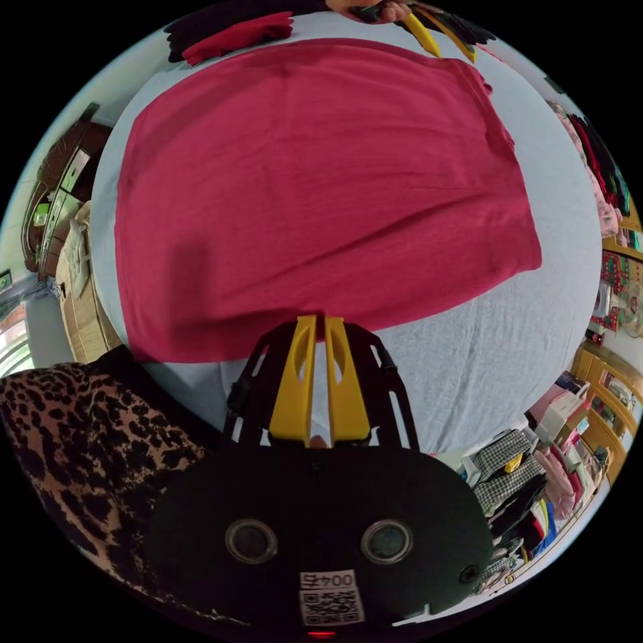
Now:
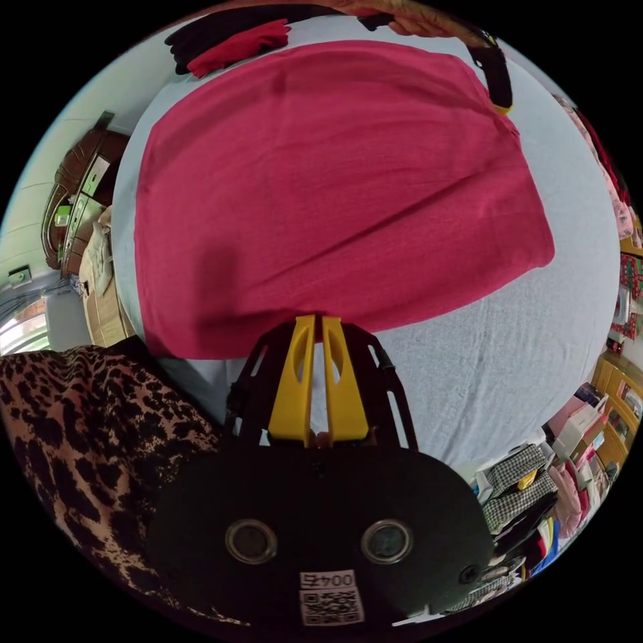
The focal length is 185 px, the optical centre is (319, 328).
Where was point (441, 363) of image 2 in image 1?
[436, 355]
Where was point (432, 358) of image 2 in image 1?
[428, 351]
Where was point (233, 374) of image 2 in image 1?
[230, 375]
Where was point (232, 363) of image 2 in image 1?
[228, 365]
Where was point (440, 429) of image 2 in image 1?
[435, 417]
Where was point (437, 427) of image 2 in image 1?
[433, 415]
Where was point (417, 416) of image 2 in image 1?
[415, 406]
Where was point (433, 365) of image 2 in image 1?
[429, 358]
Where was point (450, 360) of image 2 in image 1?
[444, 353]
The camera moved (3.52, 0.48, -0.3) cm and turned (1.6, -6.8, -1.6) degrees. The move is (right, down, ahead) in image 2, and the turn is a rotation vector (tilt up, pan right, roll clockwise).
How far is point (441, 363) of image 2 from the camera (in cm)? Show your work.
In image 1: (436, 355)
Lens distortion: too large to triangulate
Depth ≈ 24.2 cm
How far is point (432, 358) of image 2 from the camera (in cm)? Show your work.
In image 1: (428, 351)
Lens distortion: too large to triangulate
Depth ≈ 24.3 cm
